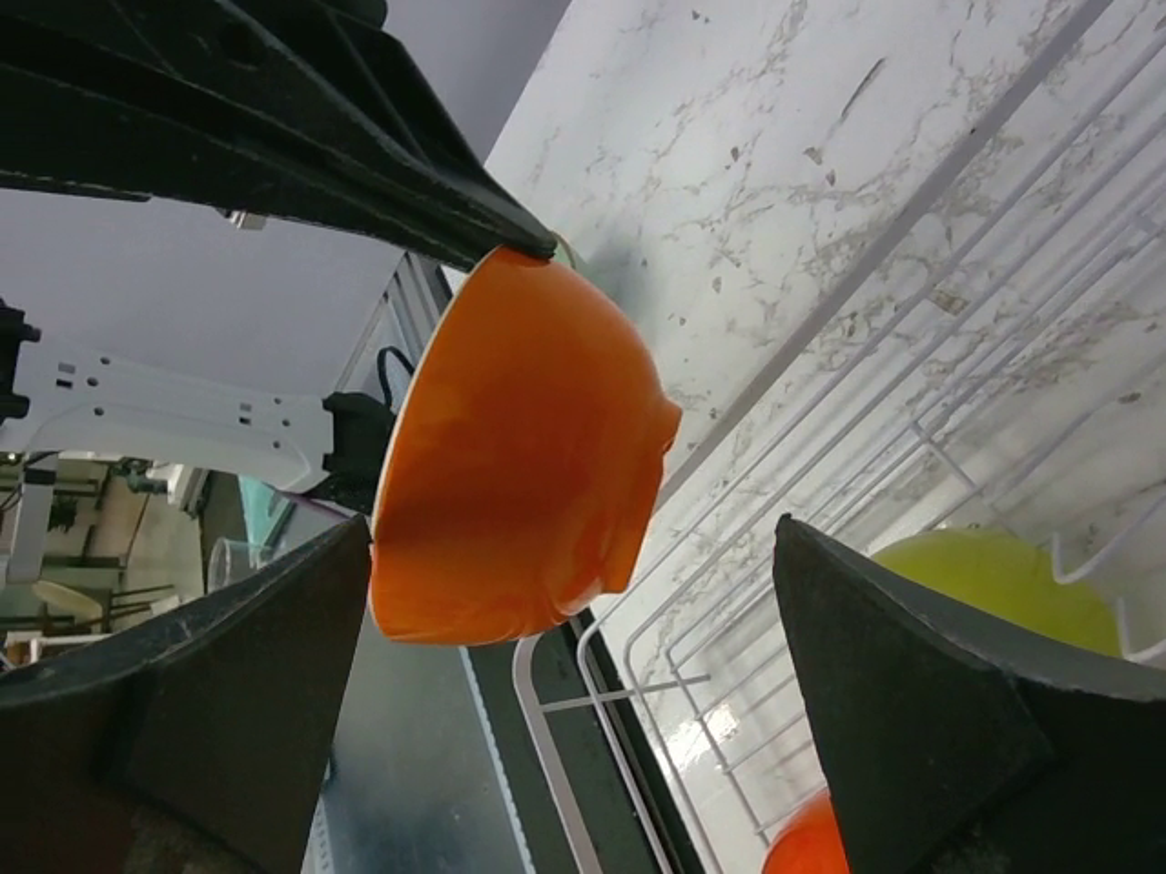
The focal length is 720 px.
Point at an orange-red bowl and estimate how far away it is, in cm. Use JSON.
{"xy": [520, 457], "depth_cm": 15.5}
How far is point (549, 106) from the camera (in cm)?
62.9
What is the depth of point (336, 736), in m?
0.791
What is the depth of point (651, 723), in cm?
44.4
